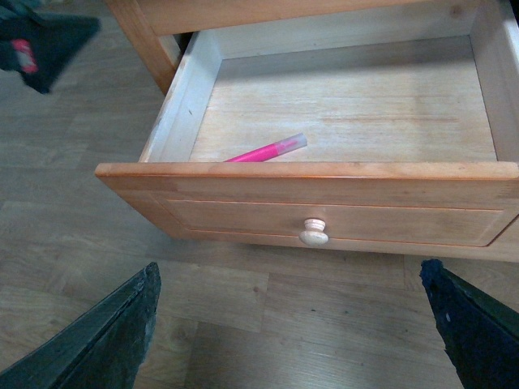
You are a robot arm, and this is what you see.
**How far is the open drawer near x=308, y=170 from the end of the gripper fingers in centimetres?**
13.2 cm.

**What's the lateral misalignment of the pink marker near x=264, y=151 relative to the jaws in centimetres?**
0.3 cm to the left.

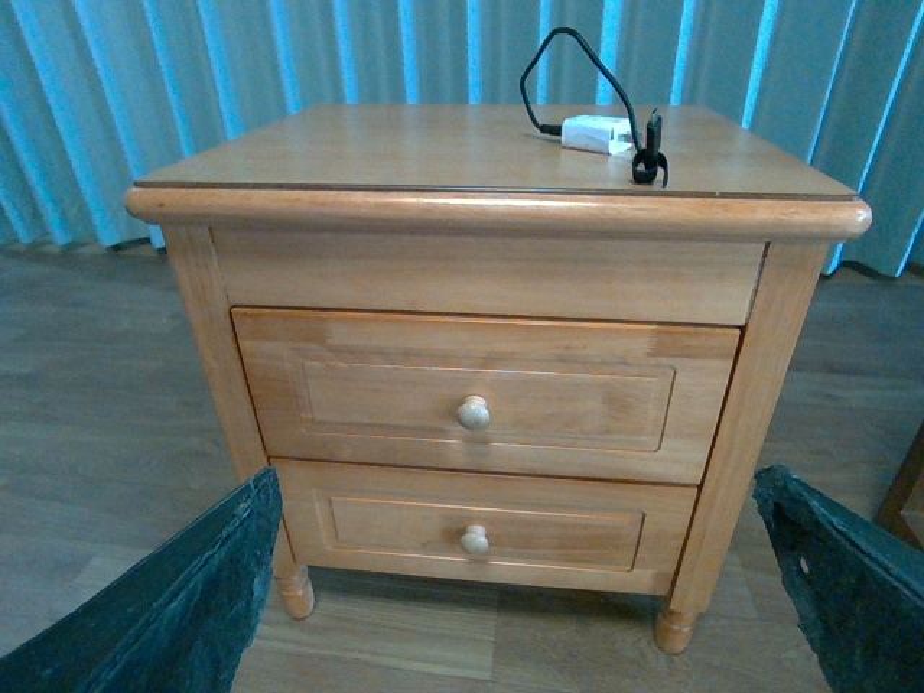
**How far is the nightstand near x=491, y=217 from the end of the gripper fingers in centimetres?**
28.7 cm.

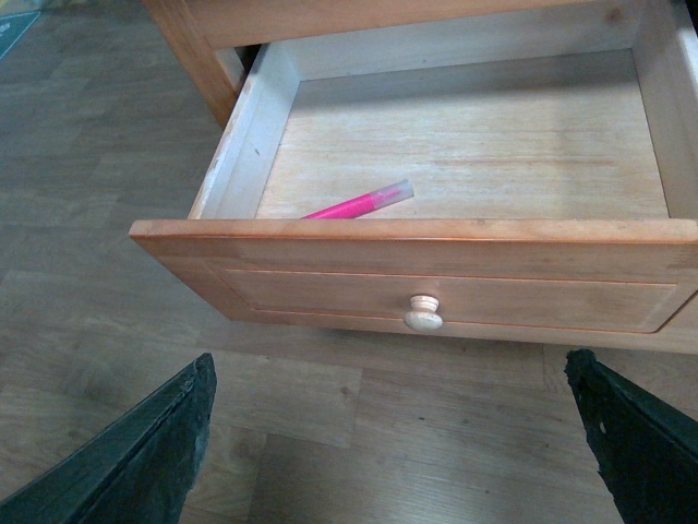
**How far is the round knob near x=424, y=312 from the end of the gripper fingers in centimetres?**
17.8 cm.

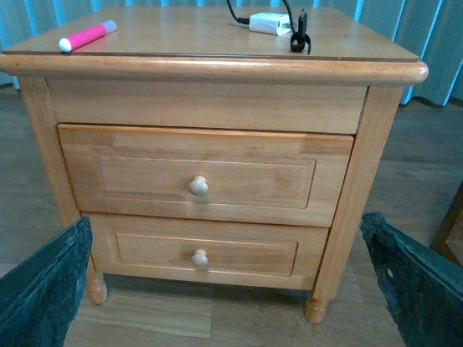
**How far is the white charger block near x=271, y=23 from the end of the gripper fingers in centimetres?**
41.0 cm.

